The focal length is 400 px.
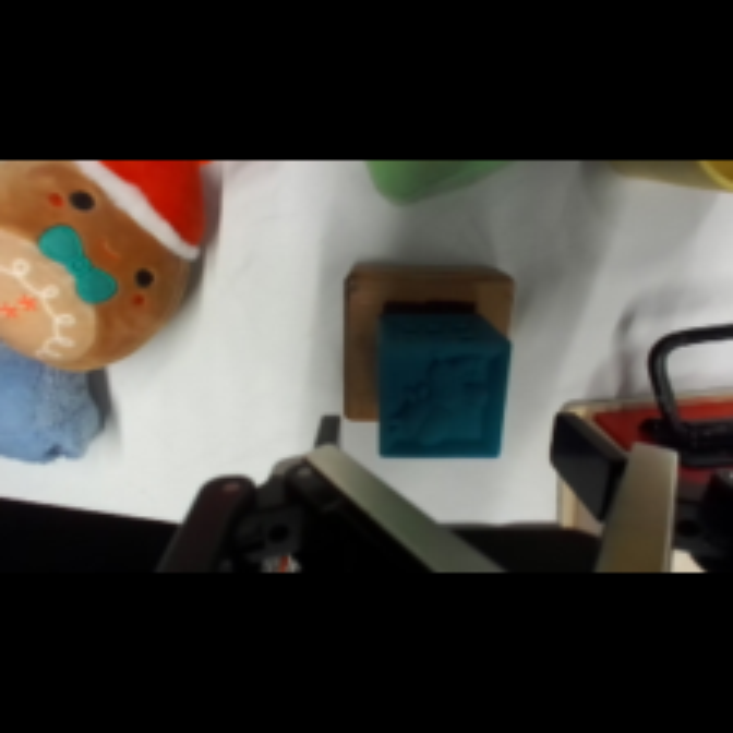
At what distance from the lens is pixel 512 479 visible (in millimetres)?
291

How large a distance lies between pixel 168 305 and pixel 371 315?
0.108m

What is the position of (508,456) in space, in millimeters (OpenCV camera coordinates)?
(101, 61, 285)

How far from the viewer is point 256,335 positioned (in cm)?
25.7

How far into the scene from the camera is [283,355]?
10.30 inches

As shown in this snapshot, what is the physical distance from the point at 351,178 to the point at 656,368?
193 millimetres

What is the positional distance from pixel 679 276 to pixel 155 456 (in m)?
0.369

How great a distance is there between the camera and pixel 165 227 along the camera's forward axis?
0.626ft

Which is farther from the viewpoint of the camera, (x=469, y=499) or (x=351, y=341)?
(x=469, y=499)

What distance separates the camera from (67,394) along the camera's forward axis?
23.6 cm

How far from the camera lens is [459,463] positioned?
0.288 meters

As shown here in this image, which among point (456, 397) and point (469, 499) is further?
point (469, 499)

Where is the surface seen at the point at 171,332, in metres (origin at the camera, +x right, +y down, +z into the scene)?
(-0.128, -0.026, 0.258)

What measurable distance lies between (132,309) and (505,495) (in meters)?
0.271

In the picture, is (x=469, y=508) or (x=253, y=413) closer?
(x=253, y=413)

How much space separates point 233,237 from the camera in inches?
9.25

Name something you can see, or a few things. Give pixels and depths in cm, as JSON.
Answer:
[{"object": "wooden block", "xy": [430, 289], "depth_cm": 20.3}, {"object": "gingerbread plush", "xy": [83, 263], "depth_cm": 17.6}, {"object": "blue cube", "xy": [443, 387], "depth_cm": 17.2}]

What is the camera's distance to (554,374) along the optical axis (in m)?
0.262
